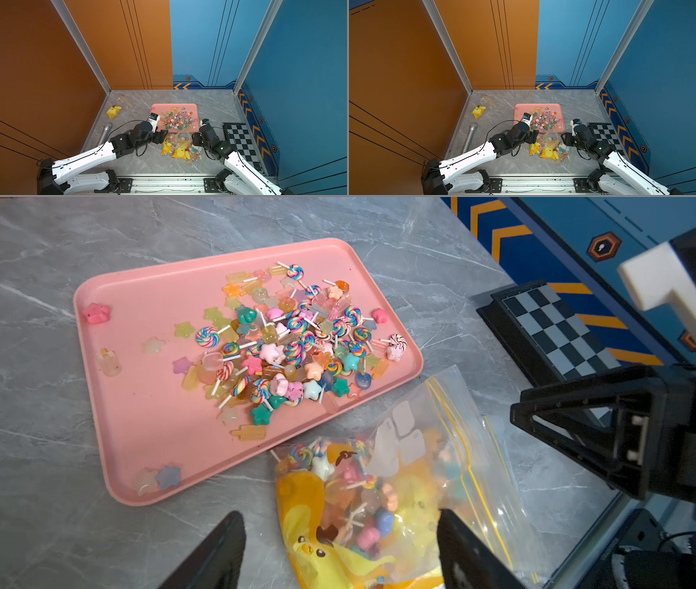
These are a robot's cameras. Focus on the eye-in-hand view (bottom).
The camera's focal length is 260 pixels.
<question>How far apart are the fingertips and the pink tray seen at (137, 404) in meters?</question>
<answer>around 0.275 metres</answer>
